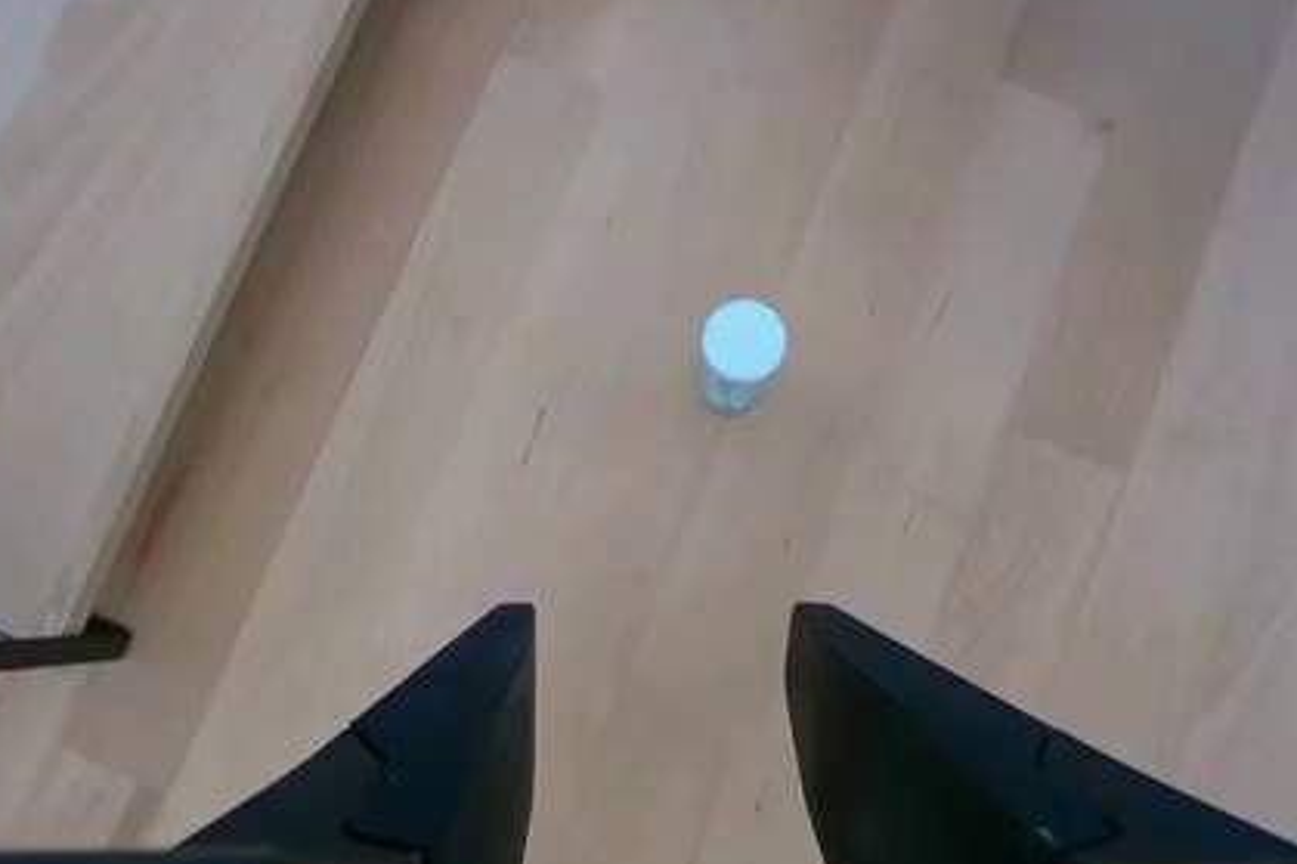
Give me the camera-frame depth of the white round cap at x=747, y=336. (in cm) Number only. 32.2
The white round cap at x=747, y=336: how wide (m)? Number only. 0.026
